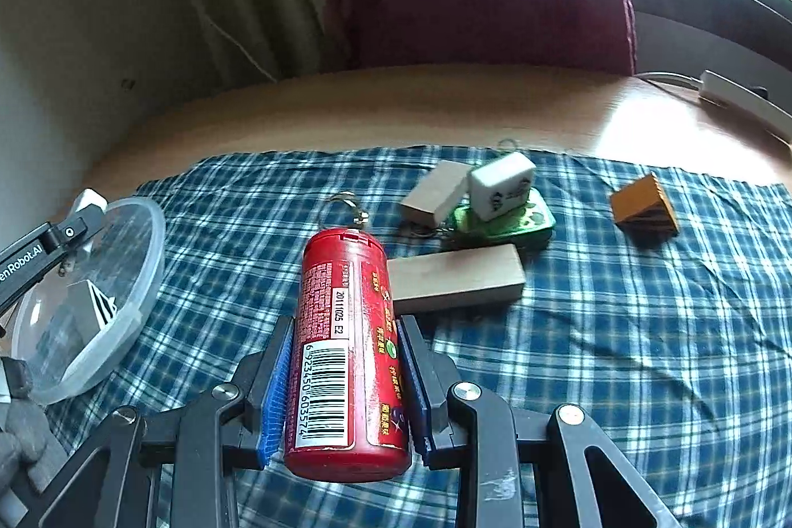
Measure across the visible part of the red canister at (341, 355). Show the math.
Physical span ≈ 3.1 cm
Edge pixels: (291, 355), (397, 355)
Span in pixels = 397 - 291 = 106 px
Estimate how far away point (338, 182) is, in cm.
29.1
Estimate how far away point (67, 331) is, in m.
0.25
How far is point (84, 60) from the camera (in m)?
0.47
